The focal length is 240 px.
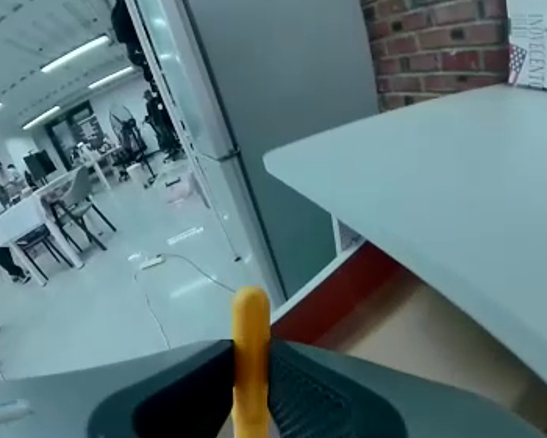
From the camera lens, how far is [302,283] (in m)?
0.821

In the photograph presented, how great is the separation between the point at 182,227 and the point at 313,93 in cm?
159.7

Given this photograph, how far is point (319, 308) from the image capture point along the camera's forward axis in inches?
11.68

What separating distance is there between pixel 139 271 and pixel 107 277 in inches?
13.30

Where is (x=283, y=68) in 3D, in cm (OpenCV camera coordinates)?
(2.9, -36.7, 52.3)

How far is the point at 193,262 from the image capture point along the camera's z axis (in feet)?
4.662

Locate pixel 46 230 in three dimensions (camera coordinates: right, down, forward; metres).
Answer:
(-2.055, 0.093, 1.596)

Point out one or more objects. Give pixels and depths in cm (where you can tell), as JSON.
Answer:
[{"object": "screwdriver", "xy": [247, 366], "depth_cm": 9.7}, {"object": "drawer", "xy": [444, 341]}]

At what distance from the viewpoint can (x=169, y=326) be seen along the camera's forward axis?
1028 millimetres

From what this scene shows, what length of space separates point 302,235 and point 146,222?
197.6cm

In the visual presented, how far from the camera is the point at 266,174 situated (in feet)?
2.002

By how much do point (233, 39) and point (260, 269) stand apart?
0.643 m

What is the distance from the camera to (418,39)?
1.694 ft

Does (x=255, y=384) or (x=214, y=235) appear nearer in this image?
(x=255, y=384)

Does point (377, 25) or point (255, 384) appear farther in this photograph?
point (377, 25)

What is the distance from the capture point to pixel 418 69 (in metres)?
0.570

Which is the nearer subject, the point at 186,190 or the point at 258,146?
the point at 258,146

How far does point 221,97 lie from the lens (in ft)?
1.608
